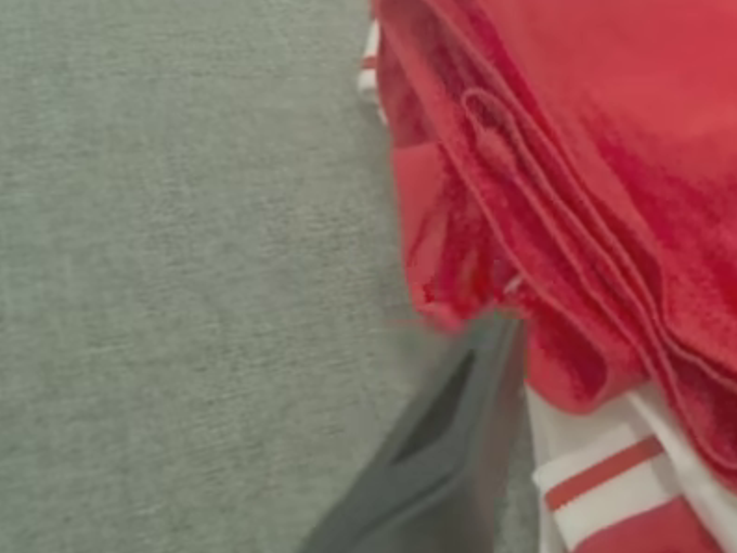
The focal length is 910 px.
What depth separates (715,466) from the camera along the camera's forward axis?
0.137m

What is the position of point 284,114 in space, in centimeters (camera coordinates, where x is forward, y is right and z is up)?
(24.2, -1.9, 4.1)

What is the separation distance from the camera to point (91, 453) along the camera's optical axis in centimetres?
17.4

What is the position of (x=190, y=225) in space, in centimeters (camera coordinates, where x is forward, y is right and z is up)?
(21.2, -3.6, 1.1)

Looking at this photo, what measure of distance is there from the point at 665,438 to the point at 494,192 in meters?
0.055

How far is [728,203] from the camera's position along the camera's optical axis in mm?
152

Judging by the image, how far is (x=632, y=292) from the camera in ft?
0.483

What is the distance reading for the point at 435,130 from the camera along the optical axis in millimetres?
181

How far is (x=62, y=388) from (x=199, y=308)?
2.8 centimetres

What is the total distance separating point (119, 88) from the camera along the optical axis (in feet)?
0.813

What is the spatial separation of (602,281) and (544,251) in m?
0.012

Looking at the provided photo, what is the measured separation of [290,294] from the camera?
0.199 meters

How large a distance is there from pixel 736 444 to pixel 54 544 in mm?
111

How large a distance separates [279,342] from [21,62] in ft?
0.371

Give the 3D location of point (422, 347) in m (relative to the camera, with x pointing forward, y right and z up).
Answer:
(0.189, 0.011, -0.014)

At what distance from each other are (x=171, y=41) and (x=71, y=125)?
43 mm

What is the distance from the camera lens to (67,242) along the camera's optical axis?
0.208 m

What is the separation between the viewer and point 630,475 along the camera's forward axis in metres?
0.143
